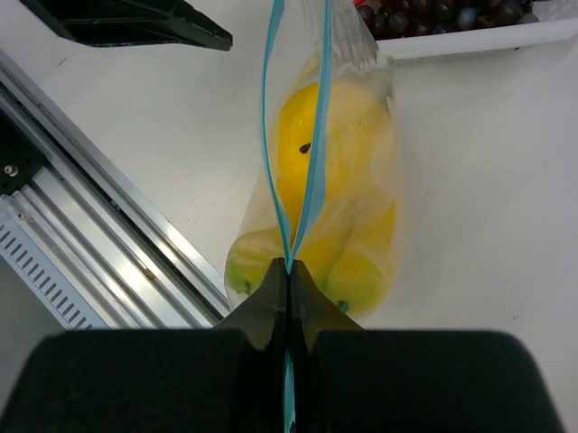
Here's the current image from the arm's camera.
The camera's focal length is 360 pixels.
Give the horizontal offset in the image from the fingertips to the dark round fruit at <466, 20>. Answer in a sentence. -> The lateral offset of the dark round fruit at <466, 20> from the gripper fingertips is 165 mm to the right.
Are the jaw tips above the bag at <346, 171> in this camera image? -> No.
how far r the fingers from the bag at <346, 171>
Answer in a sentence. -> The bag is located 97 mm from the end effector's fingertips.
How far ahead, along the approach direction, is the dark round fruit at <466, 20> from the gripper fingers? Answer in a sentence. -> The dark round fruit at <466, 20> lies ahead of the gripper tips, along the gripper axis, by 270 mm.
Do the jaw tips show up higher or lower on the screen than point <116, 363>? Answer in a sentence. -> In the 2D image, the jaw tips appear higher than point <116, 363>.
